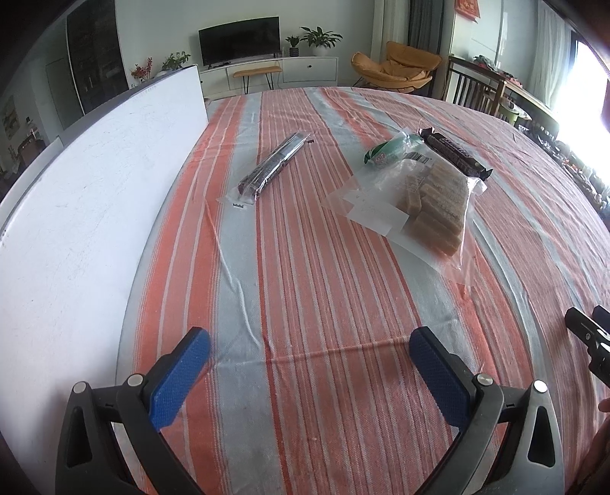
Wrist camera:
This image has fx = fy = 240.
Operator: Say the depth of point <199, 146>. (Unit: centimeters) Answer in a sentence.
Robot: Its depth is about 23.9 centimetres.
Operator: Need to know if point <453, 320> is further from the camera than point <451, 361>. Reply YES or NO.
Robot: YES
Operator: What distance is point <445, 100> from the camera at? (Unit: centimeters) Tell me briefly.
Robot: Close to 164.2 centimetres.
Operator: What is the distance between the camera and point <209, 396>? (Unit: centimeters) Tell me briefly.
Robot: Looks like 9.4 centimetres.
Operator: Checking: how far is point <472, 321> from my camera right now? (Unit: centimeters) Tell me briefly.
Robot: 11.3 centimetres from the camera.
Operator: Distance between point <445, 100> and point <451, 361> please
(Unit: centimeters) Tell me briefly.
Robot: Roughly 264.2 centimetres.
